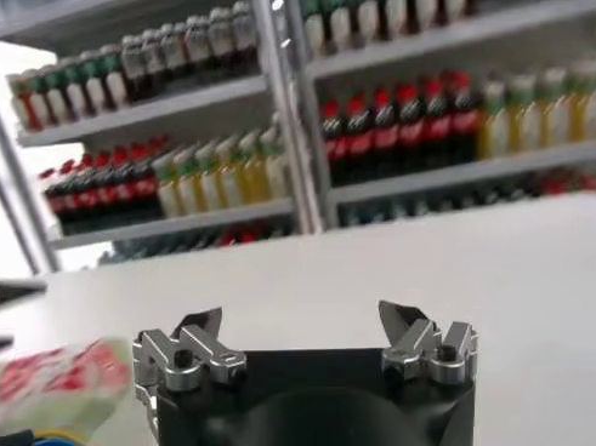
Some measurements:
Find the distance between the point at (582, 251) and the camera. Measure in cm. 45 cm
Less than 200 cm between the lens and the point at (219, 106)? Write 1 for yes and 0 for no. 1
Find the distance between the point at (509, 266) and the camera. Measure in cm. 45 cm
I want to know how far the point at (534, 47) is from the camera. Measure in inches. 51 in
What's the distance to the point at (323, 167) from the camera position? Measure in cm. 117 cm
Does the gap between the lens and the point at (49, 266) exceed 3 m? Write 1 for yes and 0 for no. 0
